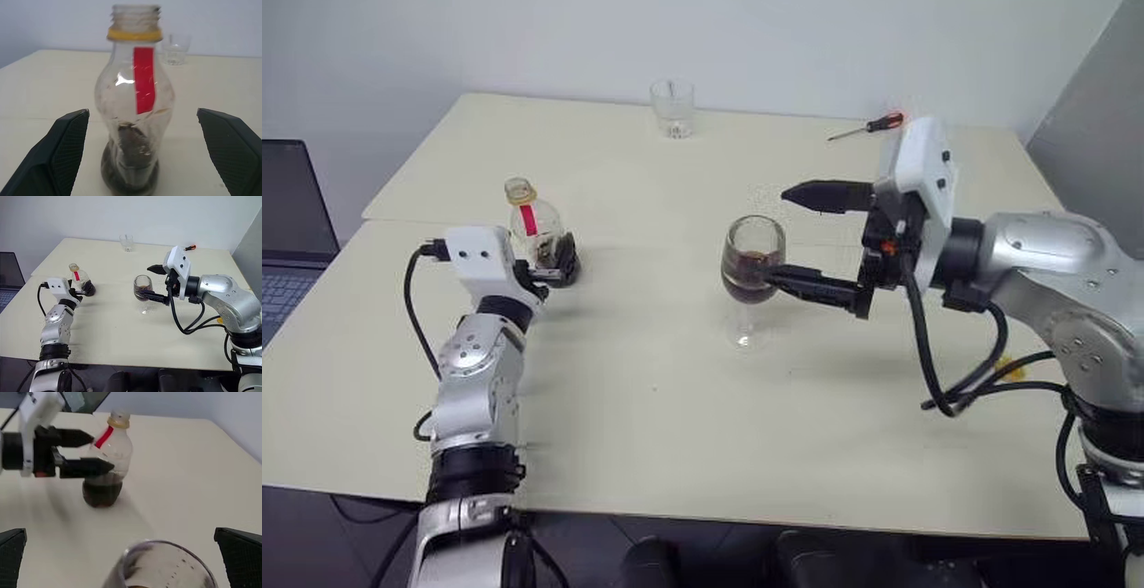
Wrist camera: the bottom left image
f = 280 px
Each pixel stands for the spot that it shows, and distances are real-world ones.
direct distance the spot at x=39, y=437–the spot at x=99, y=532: 16.1 centimetres
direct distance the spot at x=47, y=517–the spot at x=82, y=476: 8.5 centimetres
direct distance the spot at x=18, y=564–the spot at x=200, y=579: 11.6 centimetres
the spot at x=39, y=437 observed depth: 33.7 centimetres
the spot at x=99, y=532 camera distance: 41.1 centimetres
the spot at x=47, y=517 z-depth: 40.5 centimetres
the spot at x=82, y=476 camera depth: 38.1 centimetres
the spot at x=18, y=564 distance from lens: 8.8 centimetres
